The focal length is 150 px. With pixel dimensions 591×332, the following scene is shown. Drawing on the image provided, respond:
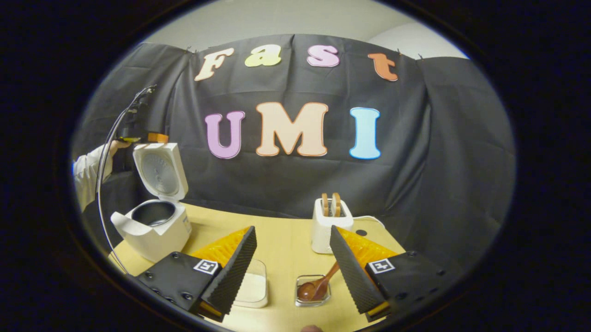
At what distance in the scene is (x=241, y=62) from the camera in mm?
621

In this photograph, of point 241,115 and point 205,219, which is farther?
point 241,115

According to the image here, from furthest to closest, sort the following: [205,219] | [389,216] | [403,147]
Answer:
1. [389,216]
2. [403,147]
3. [205,219]

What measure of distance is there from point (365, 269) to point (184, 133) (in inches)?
40.36

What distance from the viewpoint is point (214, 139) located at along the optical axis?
0.73m

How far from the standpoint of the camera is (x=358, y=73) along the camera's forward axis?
0.61 metres

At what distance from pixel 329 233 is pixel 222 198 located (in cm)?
66.9

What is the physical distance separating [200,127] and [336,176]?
32.97 inches

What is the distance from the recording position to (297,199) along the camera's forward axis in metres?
0.78

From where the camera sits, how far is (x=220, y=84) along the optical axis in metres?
0.66

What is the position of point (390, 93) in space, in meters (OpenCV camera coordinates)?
(0.548, -0.496, 0.608)

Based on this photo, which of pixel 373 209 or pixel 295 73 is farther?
pixel 373 209

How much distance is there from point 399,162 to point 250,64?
1.04 meters

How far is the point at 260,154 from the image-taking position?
2.369 ft

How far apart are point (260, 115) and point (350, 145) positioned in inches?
18.92

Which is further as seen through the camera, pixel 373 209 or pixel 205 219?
pixel 373 209

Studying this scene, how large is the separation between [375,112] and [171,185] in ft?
3.18

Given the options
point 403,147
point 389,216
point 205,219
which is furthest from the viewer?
point 389,216

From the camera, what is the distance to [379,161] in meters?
0.68

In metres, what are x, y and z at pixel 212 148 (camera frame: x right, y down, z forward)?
(-0.464, -0.138, 0.740)

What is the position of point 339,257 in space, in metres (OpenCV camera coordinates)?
(0.039, 0.089, 0.106)

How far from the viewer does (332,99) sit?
65.6 centimetres

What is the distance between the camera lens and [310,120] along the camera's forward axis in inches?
26.64
